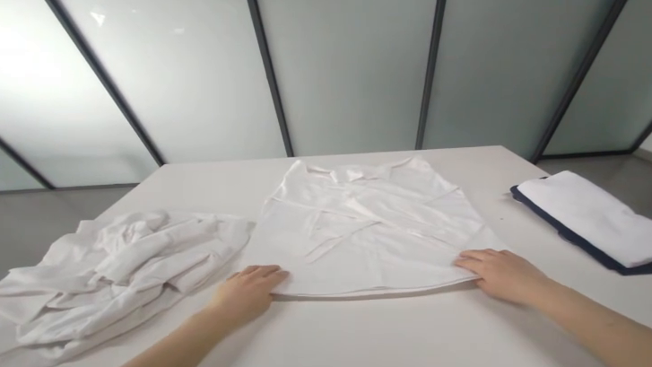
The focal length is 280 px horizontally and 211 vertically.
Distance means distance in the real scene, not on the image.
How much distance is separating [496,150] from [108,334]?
109.3 centimetres

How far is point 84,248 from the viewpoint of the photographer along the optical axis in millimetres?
570

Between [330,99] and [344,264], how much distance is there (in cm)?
177.3

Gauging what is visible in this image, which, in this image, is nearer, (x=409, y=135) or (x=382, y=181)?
(x=382, y=181)

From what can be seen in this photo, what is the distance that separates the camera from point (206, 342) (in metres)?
0.32

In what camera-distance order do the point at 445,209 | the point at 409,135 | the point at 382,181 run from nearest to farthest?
the point at 445,209 → the point at 382,181 → the point at 409,135

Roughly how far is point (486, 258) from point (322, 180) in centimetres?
51.4

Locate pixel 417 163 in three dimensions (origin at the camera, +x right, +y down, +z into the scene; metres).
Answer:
(0.286, -0.082, 0.860)

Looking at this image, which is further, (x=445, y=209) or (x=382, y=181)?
(x=382, y=181)

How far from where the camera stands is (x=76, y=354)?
14.55 inches

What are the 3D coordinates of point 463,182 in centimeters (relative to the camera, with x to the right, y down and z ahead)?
(37.5, -0.4, 74.0)

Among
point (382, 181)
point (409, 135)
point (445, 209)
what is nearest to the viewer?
point (445, 209)

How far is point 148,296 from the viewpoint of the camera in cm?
42.8

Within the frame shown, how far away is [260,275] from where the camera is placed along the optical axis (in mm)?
428

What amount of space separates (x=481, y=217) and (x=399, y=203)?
0.19 metres

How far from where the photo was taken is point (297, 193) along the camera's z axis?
756 mm

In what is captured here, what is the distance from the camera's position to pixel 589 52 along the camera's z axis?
1.71m

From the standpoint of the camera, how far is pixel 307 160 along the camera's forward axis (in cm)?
94.3

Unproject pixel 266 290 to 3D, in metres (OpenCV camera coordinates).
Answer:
(-0.089, 0.216, 0.411)

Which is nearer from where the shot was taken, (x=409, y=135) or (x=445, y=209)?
(x=445, y=209)

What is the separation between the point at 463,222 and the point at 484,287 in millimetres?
223

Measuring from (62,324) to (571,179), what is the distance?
0.96 meters

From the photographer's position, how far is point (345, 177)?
0.82m
